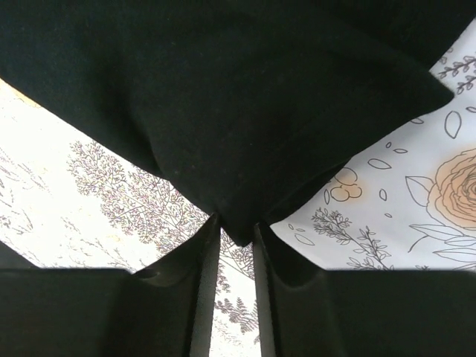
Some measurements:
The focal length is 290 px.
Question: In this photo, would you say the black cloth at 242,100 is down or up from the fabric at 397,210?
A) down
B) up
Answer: B

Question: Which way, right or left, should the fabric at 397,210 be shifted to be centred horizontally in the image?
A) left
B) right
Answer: A

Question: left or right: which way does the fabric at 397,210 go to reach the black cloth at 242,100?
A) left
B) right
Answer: A

